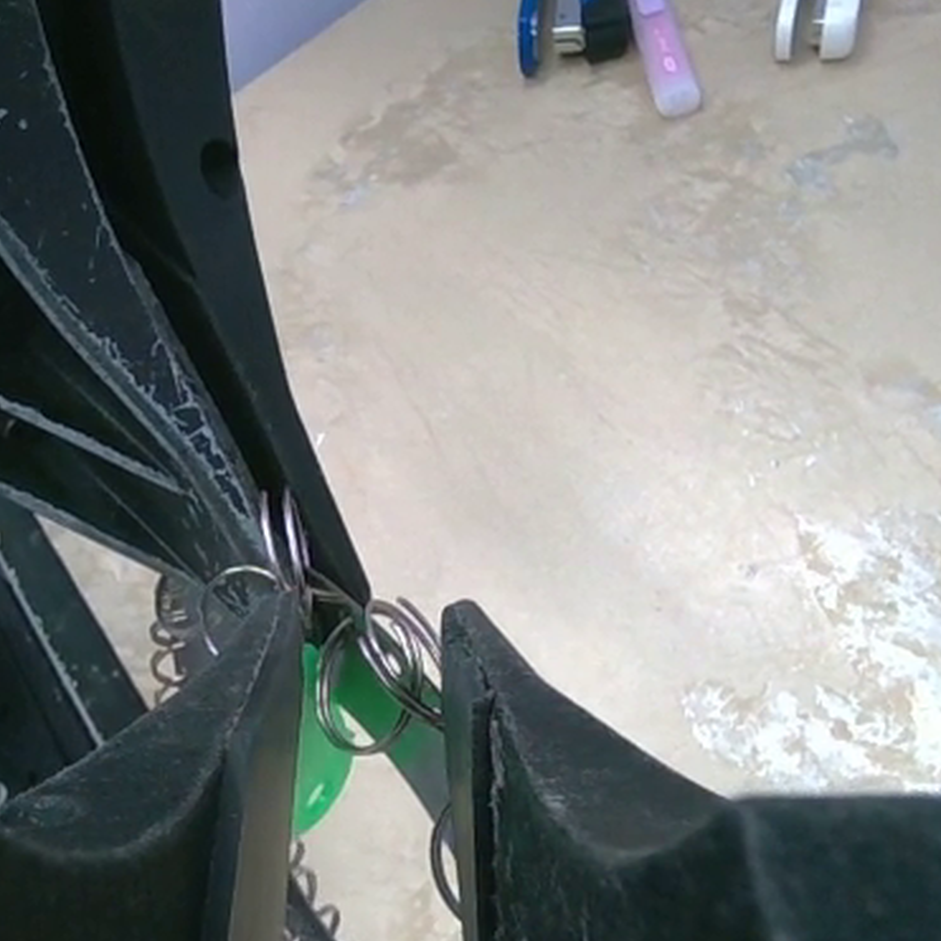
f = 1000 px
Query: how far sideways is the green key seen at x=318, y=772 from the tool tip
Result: 9 mm left
